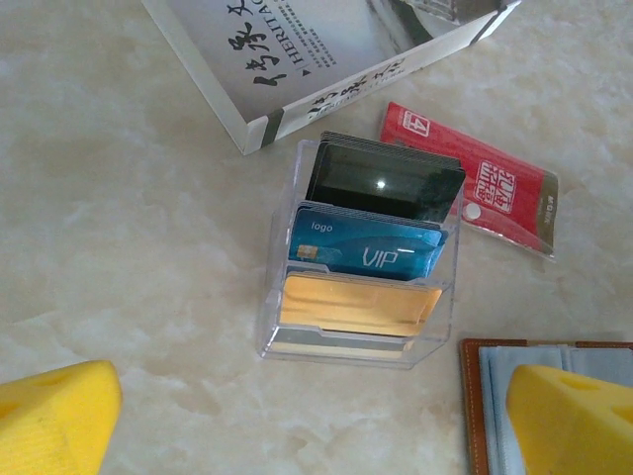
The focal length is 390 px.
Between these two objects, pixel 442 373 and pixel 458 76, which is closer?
pixel 442 373

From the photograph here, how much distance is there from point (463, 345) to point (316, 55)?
221mm

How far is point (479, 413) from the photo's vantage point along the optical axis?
257mm

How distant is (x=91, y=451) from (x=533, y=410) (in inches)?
3.82

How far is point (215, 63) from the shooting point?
0.238 metres

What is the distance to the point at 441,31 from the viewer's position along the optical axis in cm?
29.3

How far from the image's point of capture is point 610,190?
351mm

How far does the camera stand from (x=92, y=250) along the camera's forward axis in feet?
0.759

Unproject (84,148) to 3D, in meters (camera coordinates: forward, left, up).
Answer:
(0.245, 0.143, 0.058)

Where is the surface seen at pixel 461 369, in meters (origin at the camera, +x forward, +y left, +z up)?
(0.270, -0.106, -0.090)

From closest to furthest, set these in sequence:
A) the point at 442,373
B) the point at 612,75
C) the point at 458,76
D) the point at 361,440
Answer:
1. the point at 361,440
2. the point at 442,373
3. the point at 458,76
4. the point at 612,75

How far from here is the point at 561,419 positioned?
7.5cm

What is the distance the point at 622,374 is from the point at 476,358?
12.5 cm

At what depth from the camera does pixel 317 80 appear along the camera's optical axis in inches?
9.99

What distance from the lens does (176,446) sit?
0.216 meters

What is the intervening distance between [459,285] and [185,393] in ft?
0.659

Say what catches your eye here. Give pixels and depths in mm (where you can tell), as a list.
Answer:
- credit cards (365, 252): 225 mm
- red packet (486, 188): 304 mm
- table (129, 246): 237 mm
- clear tiered stand (269, 332)
- white-grey booklet (325, 49): 262 mm

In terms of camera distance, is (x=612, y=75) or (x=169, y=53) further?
(x=612, y=75)
